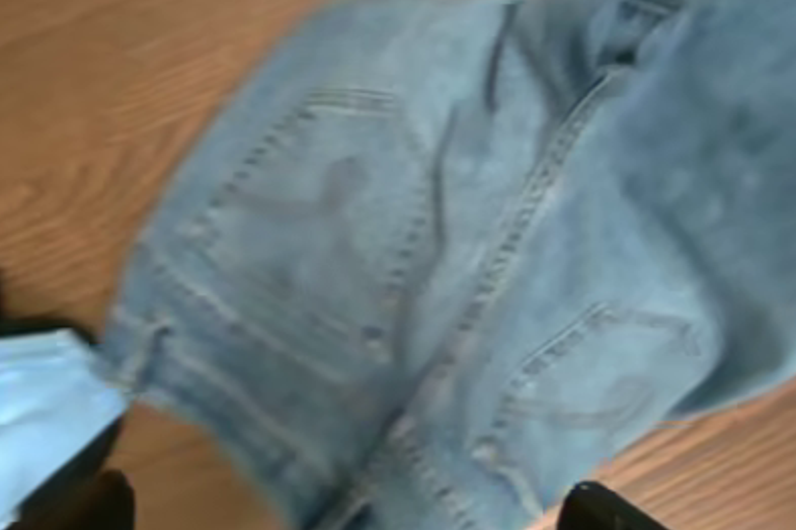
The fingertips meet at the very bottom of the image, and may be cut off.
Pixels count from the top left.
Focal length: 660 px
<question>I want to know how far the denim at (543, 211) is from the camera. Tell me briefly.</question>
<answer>41.6 cm, roughly.</answer>
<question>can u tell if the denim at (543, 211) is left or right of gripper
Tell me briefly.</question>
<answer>It's right for the denim at (543, 211).</answer>
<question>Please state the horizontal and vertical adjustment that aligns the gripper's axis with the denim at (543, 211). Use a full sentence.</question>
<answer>Move the gripper 12.1 cm to the right and 7.6 cm down.</answer>
